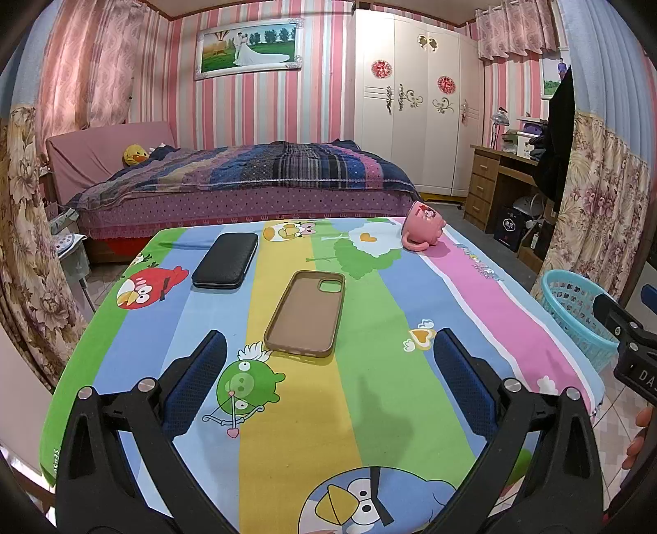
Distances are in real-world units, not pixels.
distance from point (460,145) to point (349,378) is roughly 9.7 ft
Given point (460,145) and point (439,81), the farther one from the lens is point (460,145).
Point (349,378) sits 0.7 ft from the camera.
Ranking point (201,103) and point (148,251) by depth, the farther comes out as point (201,103).
Of point (265,51) and point (325,154), the one nearer the lens is point (325,154).
